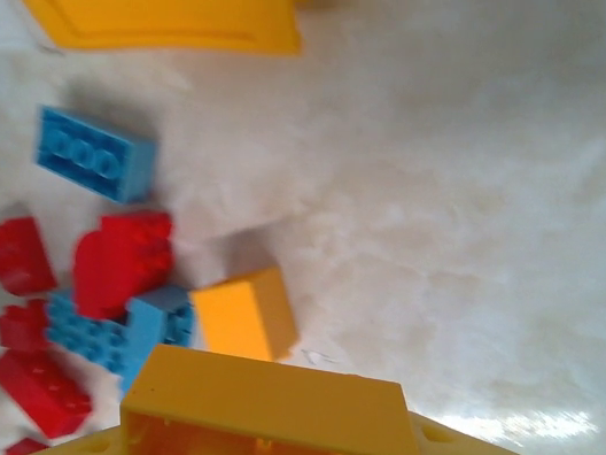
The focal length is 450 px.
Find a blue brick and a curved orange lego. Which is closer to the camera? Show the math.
Blue brick: at (107, 160), depth ~ 22.5 cm
Curved orange lego: at (253, 22), depth ~ 15.8 cm
Depths: 15.8 < 22.5
Answer: curved orange lego
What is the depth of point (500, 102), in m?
0.161
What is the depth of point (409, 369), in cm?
19.8
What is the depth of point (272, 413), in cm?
7.7
